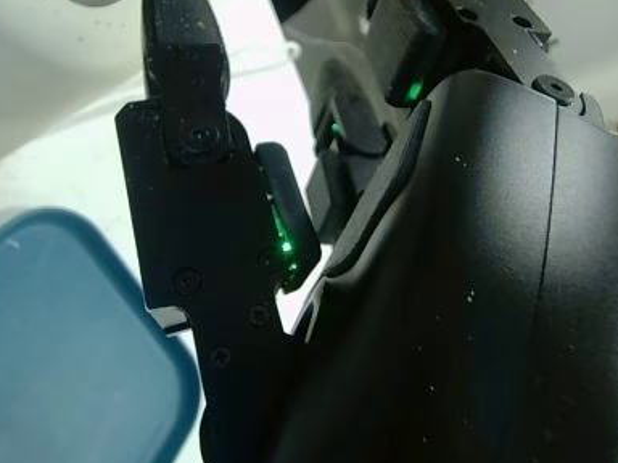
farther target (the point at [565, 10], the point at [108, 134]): the point at [565, 10]
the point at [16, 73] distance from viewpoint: 118 mm
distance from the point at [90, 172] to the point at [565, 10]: 3656 mm
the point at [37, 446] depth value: 227 mm
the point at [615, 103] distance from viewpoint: 3017 mm
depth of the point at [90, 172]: 282 mm
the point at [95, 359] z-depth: 256 mm
